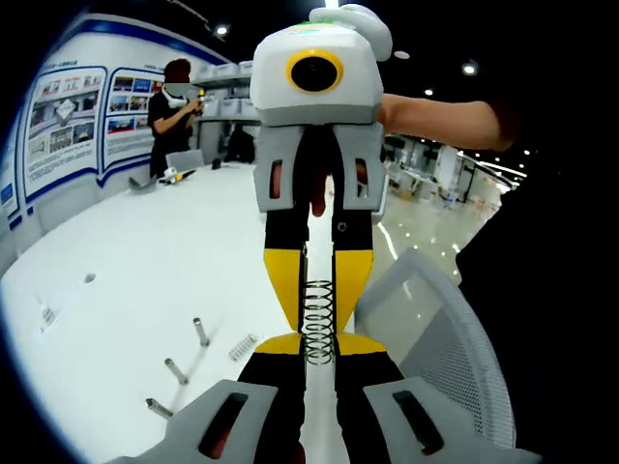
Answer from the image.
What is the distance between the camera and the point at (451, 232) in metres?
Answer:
3.512m
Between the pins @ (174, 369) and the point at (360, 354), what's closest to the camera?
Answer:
The point at (360, 354)
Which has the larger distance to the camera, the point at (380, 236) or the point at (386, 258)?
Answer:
The point at (380, 236)
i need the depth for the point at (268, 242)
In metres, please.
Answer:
0.107m
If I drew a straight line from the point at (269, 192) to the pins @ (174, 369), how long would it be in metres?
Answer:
0.234m
